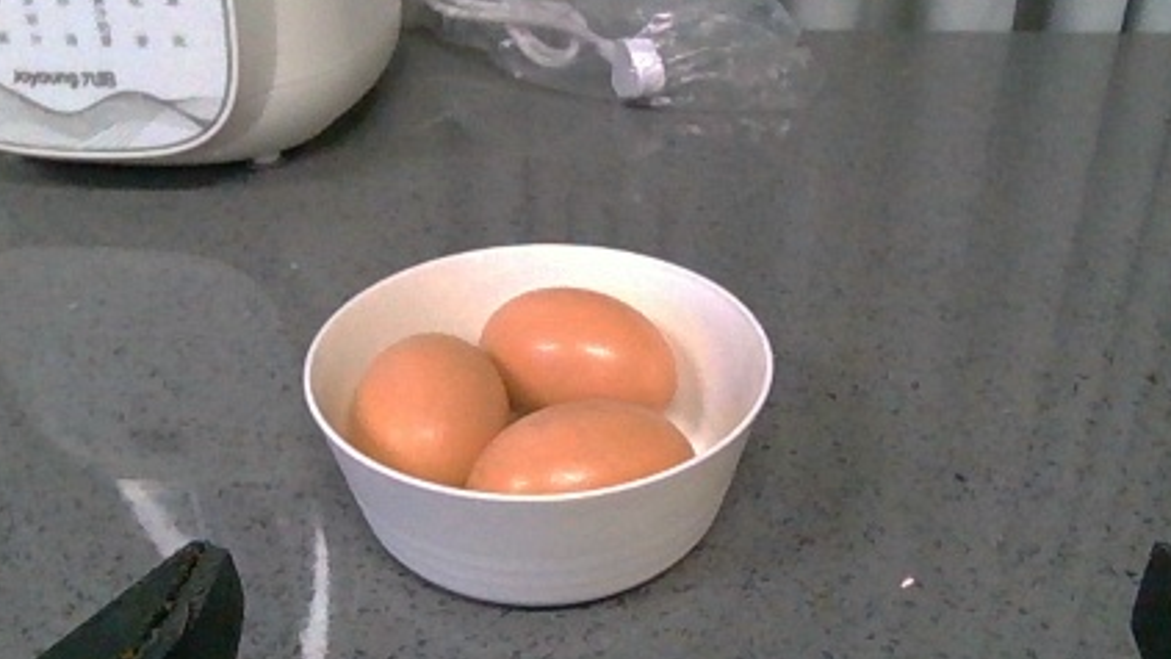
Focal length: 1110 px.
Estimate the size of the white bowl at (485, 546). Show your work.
Actual size ≈ 10.6 cm
Edge pixels: (319, 425), (748, 425)
Size in the image = 748 - 319 = 429 px
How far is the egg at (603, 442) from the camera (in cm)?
26.0
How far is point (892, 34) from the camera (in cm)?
68.4
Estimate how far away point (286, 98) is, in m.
0.467
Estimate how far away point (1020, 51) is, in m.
0.651
